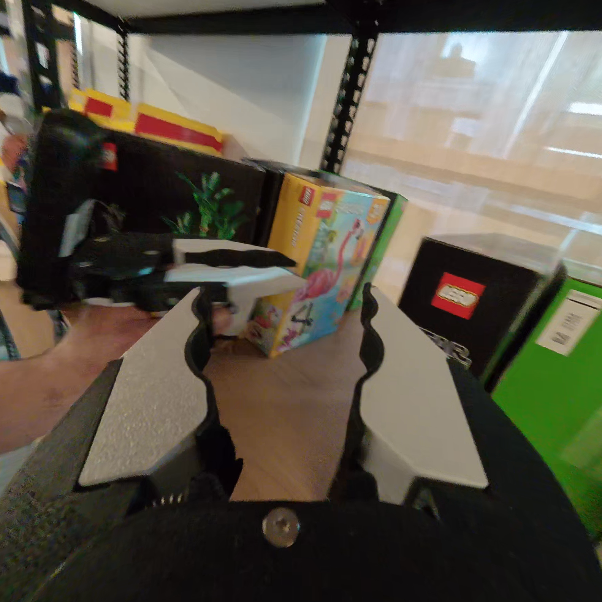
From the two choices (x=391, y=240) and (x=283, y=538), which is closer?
(x=283, y=538)

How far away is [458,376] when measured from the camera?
86 mm

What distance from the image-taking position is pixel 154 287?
189mm

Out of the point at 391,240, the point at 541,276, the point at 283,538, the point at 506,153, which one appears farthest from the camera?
the point at 391,240

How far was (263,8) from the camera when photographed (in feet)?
2.761

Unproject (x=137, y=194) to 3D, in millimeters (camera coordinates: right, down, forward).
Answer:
(-179, -115, 332)

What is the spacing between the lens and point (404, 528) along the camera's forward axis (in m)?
0.049

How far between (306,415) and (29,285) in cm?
31.3

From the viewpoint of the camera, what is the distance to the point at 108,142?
304 mm

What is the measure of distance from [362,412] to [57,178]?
7.64 inches

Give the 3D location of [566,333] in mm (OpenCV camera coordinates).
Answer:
(161, 21, 195)

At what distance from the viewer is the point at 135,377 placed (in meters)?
0.079

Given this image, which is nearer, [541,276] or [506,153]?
[541,276]

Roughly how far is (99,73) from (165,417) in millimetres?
2260

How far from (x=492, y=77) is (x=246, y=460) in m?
0.746

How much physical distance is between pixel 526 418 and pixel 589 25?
2.032 feet

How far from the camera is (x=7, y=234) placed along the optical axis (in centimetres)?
66.2

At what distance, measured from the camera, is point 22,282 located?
0.613 ft

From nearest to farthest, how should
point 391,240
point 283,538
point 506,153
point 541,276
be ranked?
point 283,538 < point 541,276 < point 506,153 < point 391,240

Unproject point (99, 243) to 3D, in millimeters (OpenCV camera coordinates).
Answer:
(-147, -41, 218)

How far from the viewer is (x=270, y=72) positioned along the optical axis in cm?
90.9

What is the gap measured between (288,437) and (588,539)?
1.072 ft
